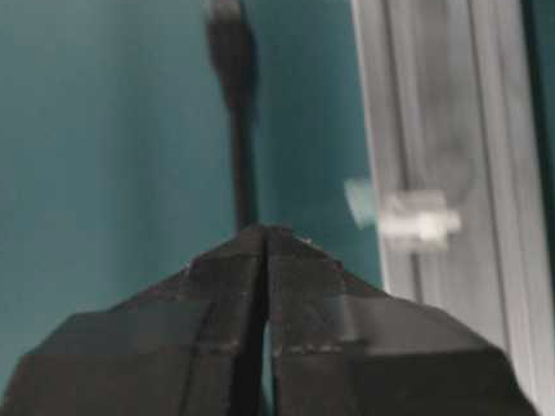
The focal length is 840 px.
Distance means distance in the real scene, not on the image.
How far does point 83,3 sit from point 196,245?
0.109m

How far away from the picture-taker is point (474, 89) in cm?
30.2

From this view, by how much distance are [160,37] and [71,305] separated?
11.6cm

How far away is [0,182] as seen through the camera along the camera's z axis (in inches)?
13.73

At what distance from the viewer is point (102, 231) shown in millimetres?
345

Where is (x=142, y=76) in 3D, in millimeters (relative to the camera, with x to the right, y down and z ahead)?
(-55, -53, 341)

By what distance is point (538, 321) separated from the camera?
30.8 centimetres

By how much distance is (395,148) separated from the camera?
305 millimetres

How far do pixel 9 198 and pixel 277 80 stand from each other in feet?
0.400

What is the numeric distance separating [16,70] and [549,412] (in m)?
0.252

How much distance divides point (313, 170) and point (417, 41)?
65 mm

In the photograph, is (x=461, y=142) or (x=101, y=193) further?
(x=101, y=193)

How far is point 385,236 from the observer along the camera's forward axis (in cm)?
30.9

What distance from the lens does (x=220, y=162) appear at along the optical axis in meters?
0.339

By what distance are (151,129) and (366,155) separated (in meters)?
0.088

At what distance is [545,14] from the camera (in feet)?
1.059

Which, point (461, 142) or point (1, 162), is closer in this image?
point (461, 142)

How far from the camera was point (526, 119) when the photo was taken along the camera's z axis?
0.982 feet

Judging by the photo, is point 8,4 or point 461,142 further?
point 8,4

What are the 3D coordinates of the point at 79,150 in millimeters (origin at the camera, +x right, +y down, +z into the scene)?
(-82, -24, 345)

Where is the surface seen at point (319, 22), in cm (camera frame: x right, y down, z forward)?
(1.7, -7.3, 33.3)
